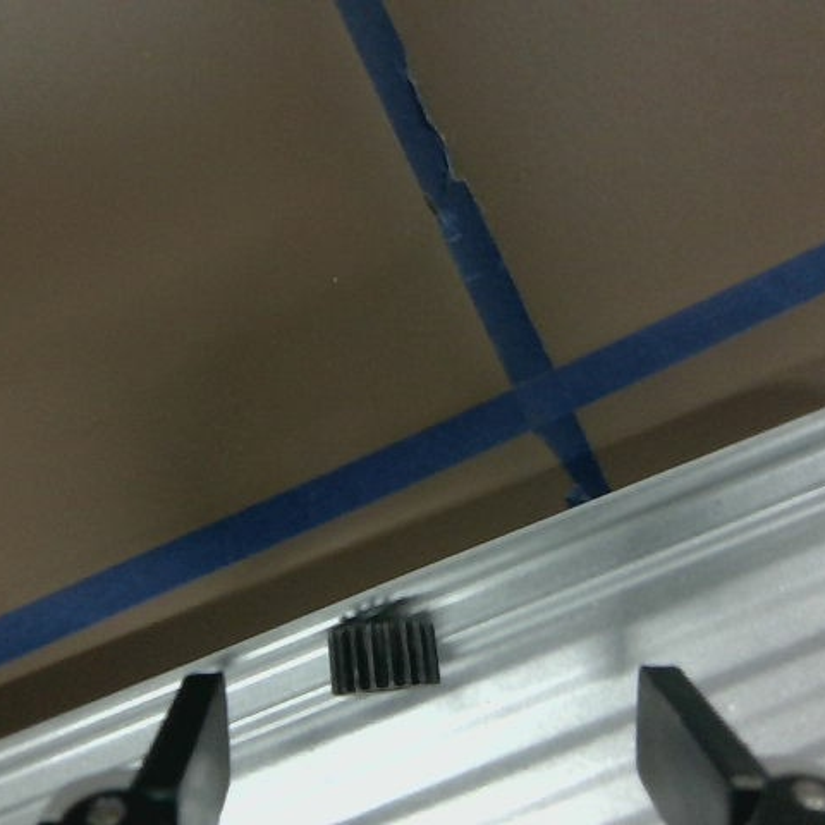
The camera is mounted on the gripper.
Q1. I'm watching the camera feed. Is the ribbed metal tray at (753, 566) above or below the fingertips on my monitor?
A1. above

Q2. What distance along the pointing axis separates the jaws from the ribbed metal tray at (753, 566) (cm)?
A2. 1

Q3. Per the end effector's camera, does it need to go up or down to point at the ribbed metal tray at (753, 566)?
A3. up

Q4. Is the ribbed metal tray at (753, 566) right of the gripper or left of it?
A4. right

